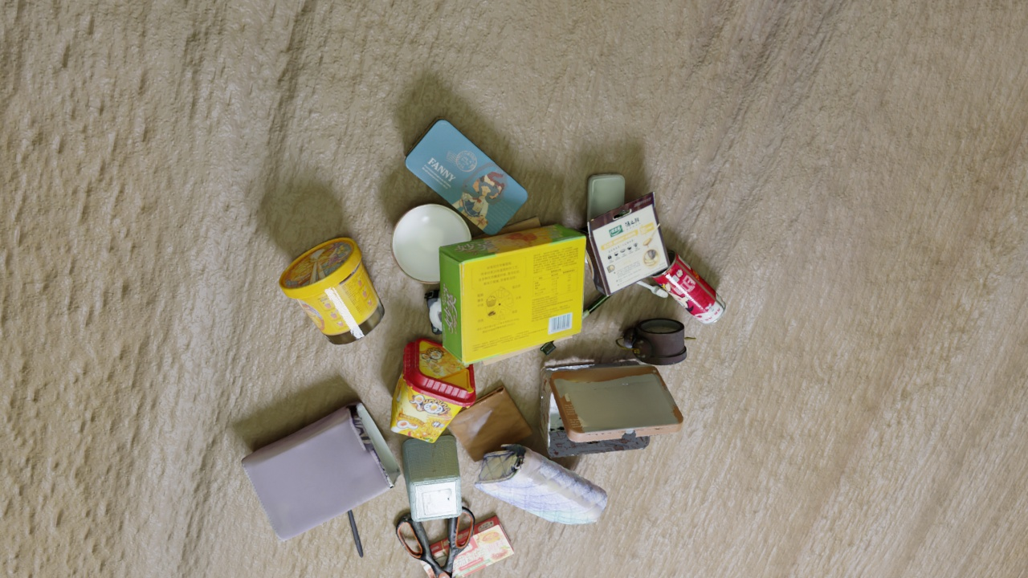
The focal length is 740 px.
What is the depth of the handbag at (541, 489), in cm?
120.4
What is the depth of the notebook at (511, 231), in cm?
113.8
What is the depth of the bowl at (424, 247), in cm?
105.3
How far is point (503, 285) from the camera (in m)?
1.017
